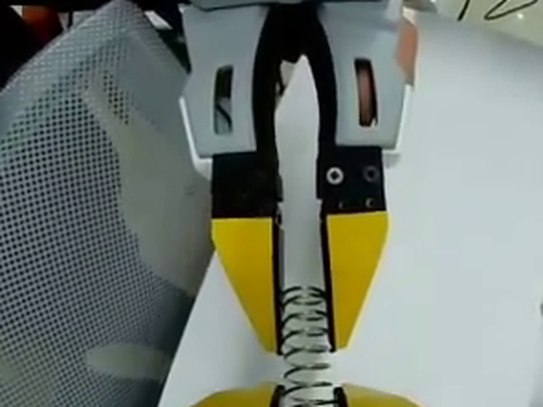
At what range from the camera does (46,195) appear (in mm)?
205

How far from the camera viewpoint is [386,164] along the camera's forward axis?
0.441 feet

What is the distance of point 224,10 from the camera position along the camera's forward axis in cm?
13.6

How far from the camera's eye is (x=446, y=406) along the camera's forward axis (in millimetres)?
215

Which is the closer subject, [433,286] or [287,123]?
[433,286]

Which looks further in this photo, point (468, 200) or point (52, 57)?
point (468, 200)

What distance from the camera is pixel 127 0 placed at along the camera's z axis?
216 millimetres

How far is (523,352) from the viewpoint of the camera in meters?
0.223

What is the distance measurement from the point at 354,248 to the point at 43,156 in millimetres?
185

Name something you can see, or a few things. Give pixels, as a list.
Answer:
- spring [305,354]

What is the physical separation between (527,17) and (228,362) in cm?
107.9

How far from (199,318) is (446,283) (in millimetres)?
181

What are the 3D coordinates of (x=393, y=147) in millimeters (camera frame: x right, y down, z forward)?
(41, -19, 126)

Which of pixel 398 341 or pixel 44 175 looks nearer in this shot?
pixel 44 175

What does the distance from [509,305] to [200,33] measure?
0.268 m

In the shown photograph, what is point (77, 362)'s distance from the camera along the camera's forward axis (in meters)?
0.226

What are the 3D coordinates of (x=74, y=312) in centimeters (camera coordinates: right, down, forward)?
(-13.0, 7.0, 22.5)

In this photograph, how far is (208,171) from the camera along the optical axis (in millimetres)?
135
